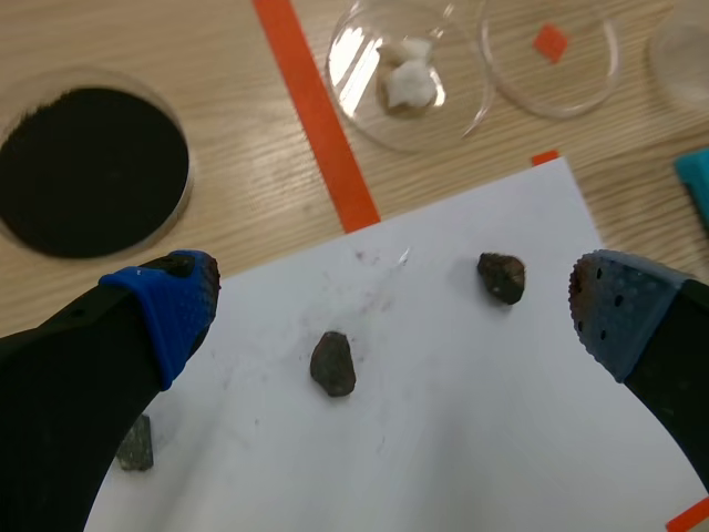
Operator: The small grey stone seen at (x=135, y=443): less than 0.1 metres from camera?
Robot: nope
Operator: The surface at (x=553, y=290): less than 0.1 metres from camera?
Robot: nope
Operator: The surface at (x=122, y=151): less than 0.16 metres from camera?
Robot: nope
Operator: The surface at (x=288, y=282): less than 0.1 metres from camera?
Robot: nope
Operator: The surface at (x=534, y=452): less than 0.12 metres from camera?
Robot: nope
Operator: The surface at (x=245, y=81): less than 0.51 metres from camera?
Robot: yep
